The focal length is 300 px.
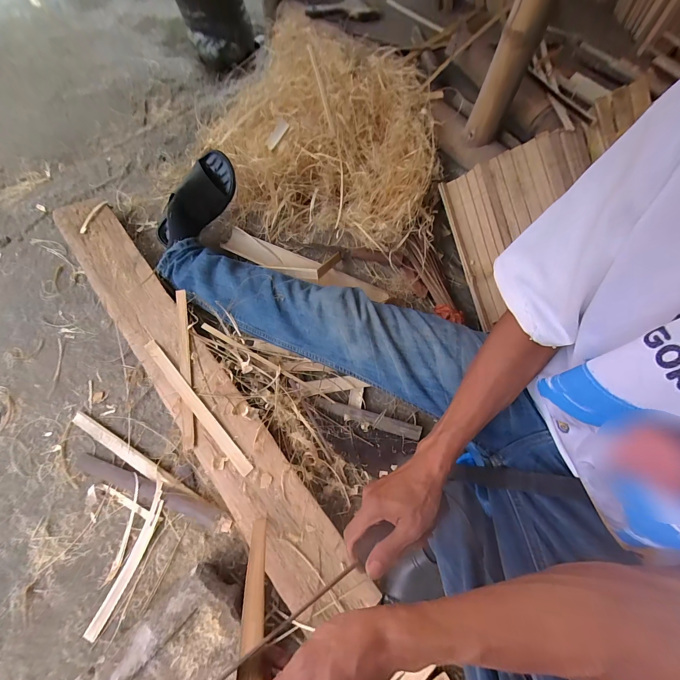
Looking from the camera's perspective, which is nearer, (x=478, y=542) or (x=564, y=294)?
(x=564, y=294)

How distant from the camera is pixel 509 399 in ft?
1.179

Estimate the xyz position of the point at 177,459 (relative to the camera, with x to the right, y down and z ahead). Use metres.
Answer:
(-0.323, 0.238, 0.589)

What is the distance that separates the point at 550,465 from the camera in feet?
1.175

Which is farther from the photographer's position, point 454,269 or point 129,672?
point 454,269

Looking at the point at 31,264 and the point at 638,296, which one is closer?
the point at 638,296

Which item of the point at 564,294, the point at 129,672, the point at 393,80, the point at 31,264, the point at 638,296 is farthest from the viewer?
the point at 31,264

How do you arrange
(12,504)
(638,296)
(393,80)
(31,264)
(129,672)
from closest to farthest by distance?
(638,296) → (129,672) → (12,504) → (393,80) → (31,264)

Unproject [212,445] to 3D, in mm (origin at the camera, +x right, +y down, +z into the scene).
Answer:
(-240, 198, 557)

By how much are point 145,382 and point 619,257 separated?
2.549 ft

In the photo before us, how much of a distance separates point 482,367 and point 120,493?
67.9cm

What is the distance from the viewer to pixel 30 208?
2.566 ft

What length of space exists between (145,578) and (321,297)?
588 mm

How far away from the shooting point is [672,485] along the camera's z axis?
8.53 inches

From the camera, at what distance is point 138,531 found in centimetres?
54.8

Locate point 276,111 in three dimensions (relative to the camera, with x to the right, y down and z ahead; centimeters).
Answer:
(-17.9, -64.8, 84.1)

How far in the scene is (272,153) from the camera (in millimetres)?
708

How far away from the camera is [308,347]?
1.868 feet

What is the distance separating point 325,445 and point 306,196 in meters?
0.626

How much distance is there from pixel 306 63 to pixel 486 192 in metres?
0.618

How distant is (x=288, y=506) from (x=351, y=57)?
96.0 cm

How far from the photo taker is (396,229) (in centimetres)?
68.8

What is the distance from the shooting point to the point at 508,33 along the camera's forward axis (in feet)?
1.650
